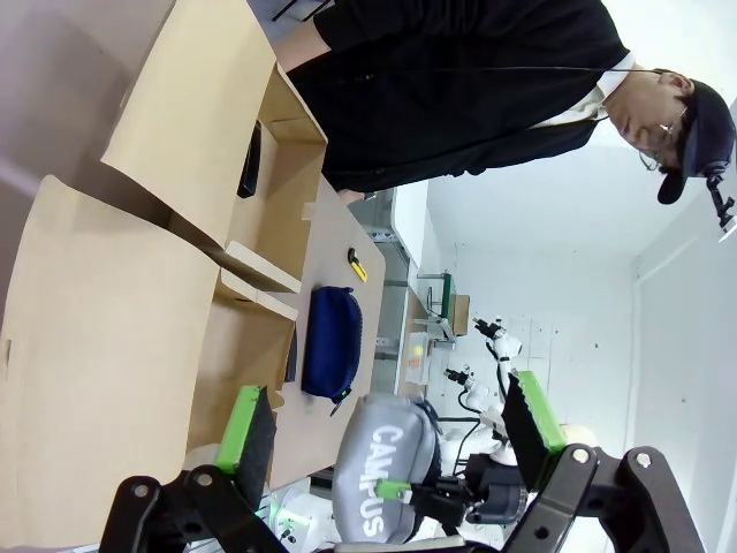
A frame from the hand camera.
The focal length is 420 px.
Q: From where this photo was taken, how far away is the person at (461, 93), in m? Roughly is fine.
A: roughly 0.64m
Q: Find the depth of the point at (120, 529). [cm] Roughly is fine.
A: roughly 7cm
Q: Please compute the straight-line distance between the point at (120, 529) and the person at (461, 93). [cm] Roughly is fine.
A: roughly 71cm
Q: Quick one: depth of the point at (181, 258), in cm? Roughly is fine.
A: roughly 33cm
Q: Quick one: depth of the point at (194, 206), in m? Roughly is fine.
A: roughly 0.33m
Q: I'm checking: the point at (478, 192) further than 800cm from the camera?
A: no
